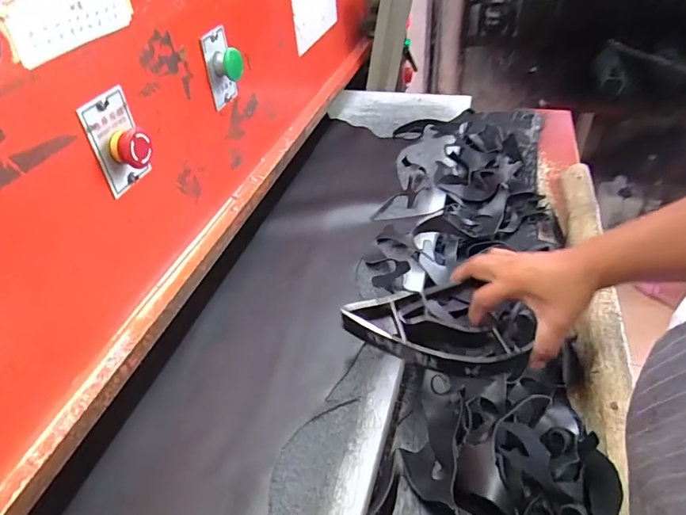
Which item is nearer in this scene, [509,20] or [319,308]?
[319,308]

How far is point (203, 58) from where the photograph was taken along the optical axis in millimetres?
558

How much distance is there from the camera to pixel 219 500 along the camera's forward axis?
42.5 centimetres

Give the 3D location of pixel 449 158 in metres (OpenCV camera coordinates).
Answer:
(0.196, -0.181, 0.870)

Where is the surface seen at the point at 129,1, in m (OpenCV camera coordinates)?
(-0.194, -0.233, 0.431)

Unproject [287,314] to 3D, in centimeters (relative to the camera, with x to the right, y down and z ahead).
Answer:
(-7.0, 7.1, 59.1)

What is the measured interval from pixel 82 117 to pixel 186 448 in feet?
1.042

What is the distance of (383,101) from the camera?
3.613ft

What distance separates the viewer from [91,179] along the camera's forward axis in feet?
1.401

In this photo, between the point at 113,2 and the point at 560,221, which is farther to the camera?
the point at 560,221

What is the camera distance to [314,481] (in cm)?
43.3

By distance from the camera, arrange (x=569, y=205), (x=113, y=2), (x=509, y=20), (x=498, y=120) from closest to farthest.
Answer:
(x=113, y=2) → (x=569, y=205) → (x=498, y=120) → (x=509, y=20)

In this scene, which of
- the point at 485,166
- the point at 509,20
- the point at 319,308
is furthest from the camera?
the point at 509,20

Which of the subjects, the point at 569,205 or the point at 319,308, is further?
the point at 569,205

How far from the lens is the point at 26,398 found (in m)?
0.392

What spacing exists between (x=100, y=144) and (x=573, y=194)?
26.08 inches

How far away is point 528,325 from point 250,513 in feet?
1.253

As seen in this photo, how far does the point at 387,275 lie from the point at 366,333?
0.426ft

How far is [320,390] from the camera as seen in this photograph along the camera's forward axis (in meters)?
0.506

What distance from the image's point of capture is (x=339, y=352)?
54.3 centimetres

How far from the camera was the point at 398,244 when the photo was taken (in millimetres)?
683

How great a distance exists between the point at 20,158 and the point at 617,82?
1.945 meters

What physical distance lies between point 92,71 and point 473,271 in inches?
16.26
